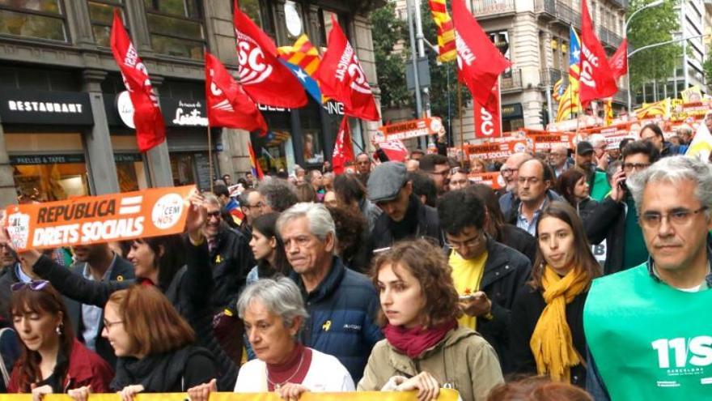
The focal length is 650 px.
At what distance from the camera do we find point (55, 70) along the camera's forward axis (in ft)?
42.5

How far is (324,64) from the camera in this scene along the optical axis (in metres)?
9.08

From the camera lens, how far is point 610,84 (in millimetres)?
11562

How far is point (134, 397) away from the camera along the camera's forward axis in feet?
8.56

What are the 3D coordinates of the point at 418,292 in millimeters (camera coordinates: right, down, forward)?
(254, 374, 2635)

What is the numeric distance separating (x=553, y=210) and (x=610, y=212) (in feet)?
2.77

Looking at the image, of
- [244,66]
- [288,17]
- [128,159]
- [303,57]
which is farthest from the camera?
[288,17]

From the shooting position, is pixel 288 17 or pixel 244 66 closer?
pixel 244 66

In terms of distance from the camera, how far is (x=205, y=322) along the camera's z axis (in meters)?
3.91

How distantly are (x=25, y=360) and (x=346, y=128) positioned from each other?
297 inches

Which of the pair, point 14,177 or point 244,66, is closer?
point 244,66

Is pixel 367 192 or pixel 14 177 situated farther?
pixel 14 177

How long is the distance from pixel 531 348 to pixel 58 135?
39.9 ft

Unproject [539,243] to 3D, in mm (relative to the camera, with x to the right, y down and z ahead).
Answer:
(921, 215, 3262)

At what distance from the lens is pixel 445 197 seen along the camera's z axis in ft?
11.9

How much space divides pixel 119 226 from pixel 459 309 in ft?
6.14

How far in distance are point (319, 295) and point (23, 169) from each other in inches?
420

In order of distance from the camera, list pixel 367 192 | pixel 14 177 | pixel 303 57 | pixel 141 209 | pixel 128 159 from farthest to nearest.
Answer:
pixel 128 159 → pixel 14 177 → pixel 303 57 → pixel 367 192 → pixel 141 209

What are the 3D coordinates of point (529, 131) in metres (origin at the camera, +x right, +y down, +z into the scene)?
(3.55, -1.41, 13.30)

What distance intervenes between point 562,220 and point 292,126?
678 inches

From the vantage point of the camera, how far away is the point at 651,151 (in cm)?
440

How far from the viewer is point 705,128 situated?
6797mm

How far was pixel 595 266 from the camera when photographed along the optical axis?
10.2 feet
